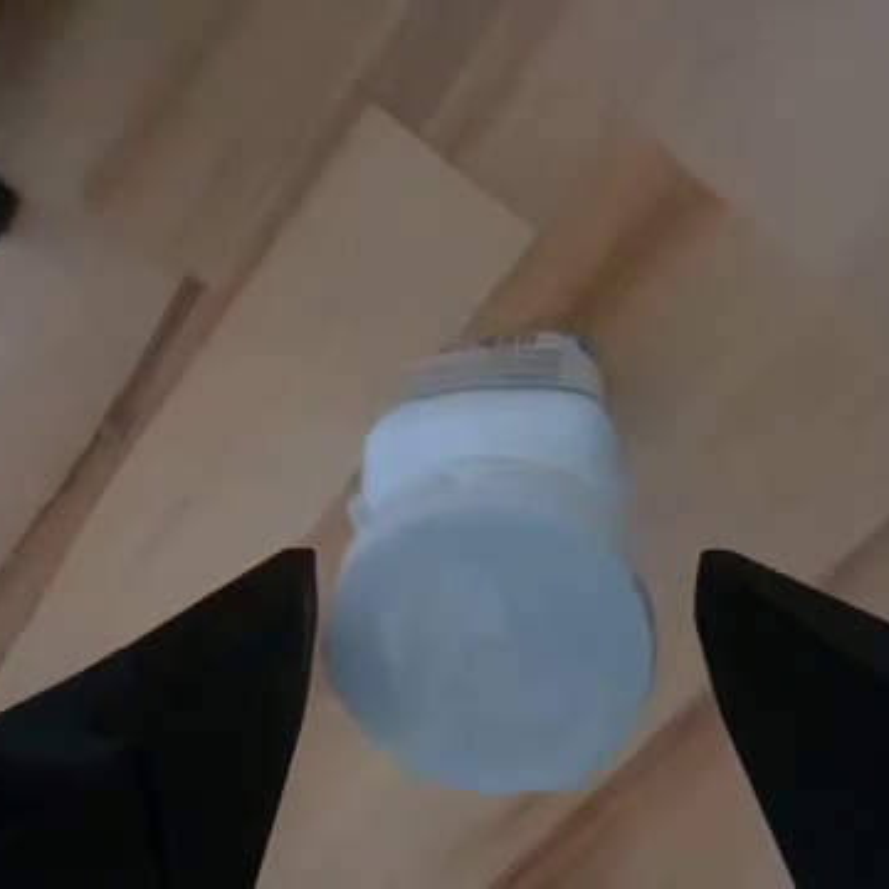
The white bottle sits 18mm from the gripper's fingertips.
